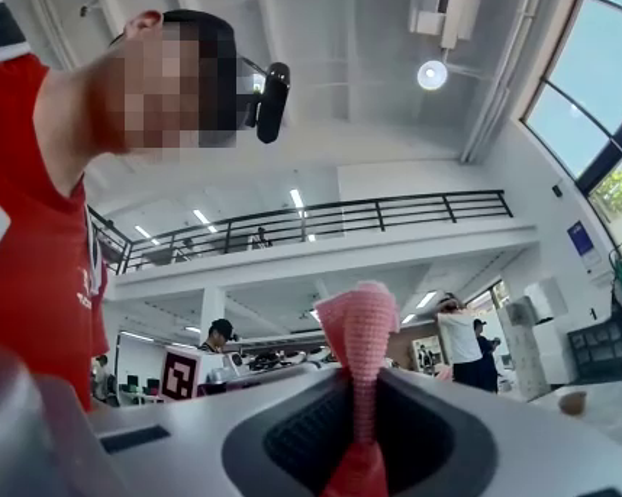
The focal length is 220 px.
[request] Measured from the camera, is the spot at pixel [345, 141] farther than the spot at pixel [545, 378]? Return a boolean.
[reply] true
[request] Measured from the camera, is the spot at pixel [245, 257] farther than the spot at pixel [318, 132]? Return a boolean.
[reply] false
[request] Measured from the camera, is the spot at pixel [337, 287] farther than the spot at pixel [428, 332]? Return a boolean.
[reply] false
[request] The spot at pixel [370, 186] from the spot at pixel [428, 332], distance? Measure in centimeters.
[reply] ~532 centimeters
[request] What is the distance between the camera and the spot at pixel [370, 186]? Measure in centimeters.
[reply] ~404 centimeters
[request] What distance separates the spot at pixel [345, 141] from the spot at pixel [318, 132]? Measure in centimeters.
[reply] ~75 centimeters
